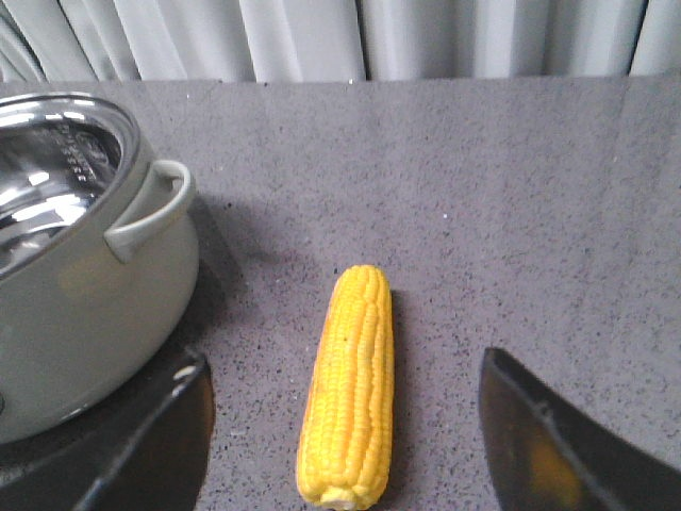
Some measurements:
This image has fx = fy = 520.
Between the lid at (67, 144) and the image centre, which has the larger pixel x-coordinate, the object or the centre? the centre
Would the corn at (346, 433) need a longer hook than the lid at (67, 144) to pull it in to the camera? no
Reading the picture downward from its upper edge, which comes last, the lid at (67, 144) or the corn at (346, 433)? the corn
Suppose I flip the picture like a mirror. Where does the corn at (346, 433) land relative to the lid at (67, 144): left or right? left
